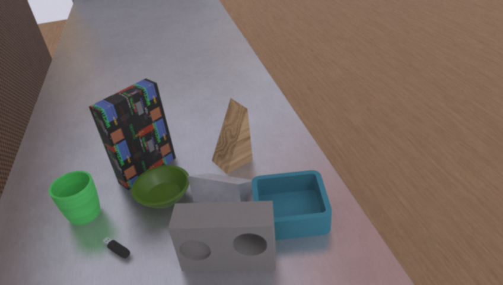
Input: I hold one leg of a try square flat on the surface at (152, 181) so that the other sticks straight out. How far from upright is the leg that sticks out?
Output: 52°
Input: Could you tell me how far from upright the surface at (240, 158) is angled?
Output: 0°
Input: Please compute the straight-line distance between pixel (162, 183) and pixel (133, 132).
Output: 0.09 m
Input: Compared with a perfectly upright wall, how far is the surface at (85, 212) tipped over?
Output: 8°
